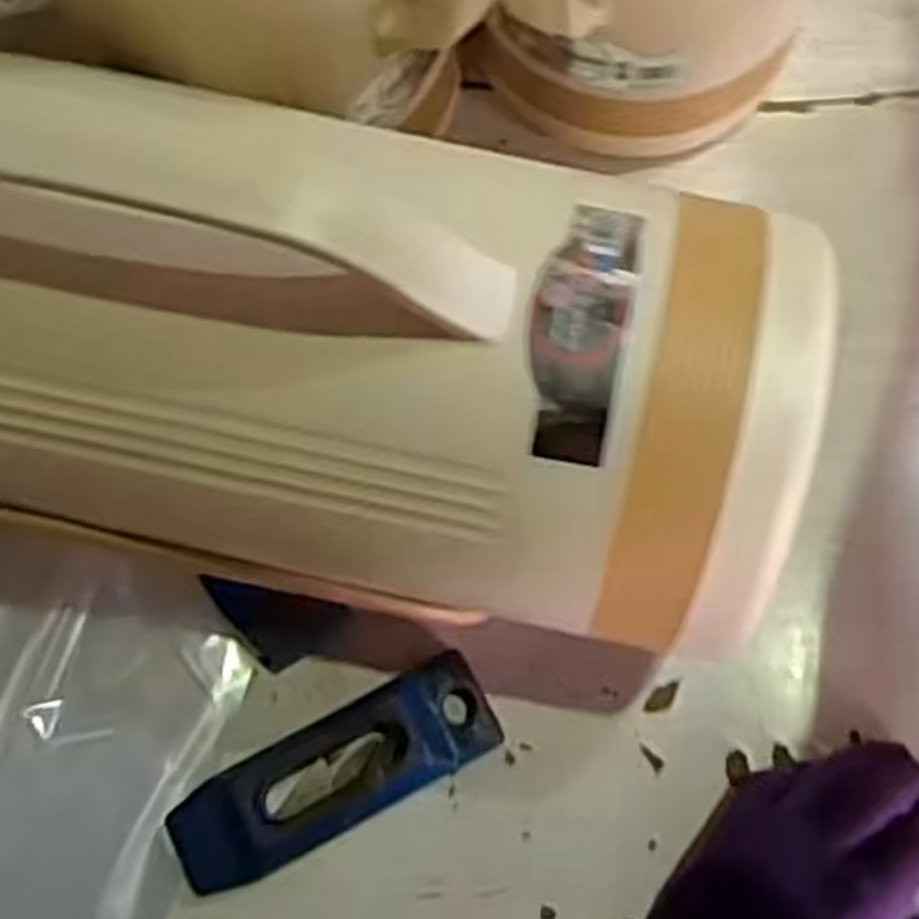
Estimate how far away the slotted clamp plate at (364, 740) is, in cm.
45.9
